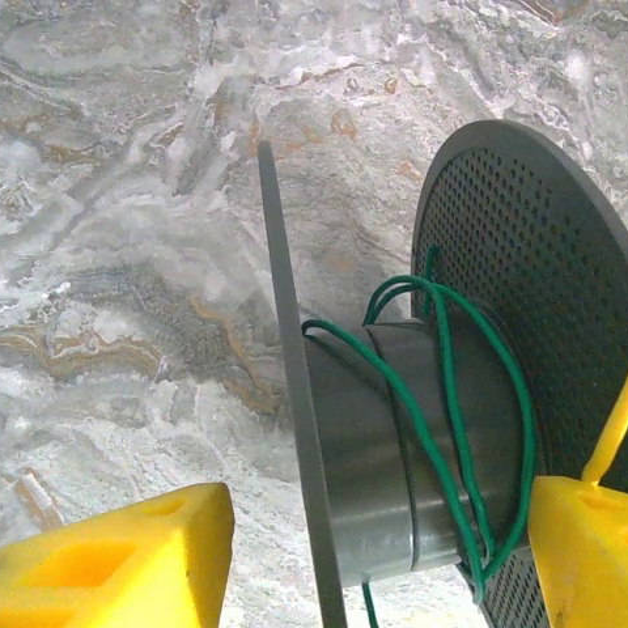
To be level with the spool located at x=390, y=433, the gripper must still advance 4.2 cm.
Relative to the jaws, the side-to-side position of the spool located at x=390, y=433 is 0.4 cm to the right.
